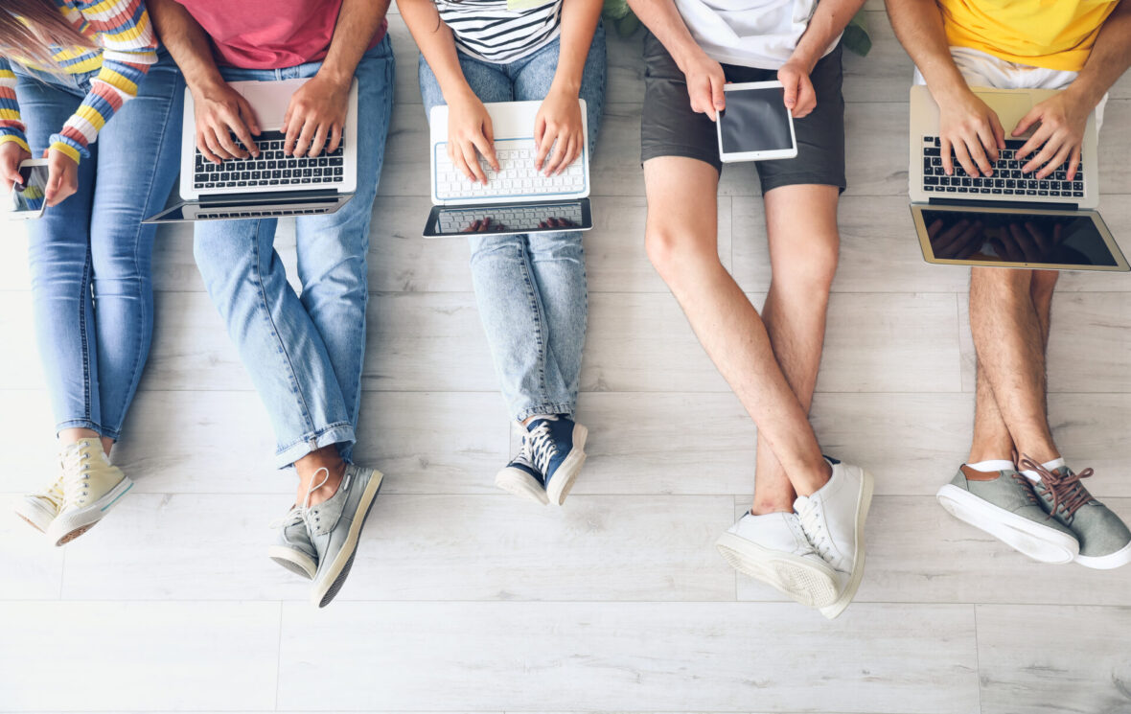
What's the z-distance of the laptop keyboard near 1000,176 from the camera?
The laptop keyboard near 1000,176 sits about 4.8 feet away.
How far back from the lens is the gray suede sneaker near 339,530?
Estimated at 4.9 feet.
Find the distance between the navy blue sneaker near 557,452 and the camera.
Roughly 4.9 feet from the viewpoint.
Estimate how far from the lens the laptop near 265,170 is.
About 4.9 feet from the camera.
Any idea how far the laptop keyboard near 1000,176 is from the sneaker near 838,526?
Approximately 2.2 feet.
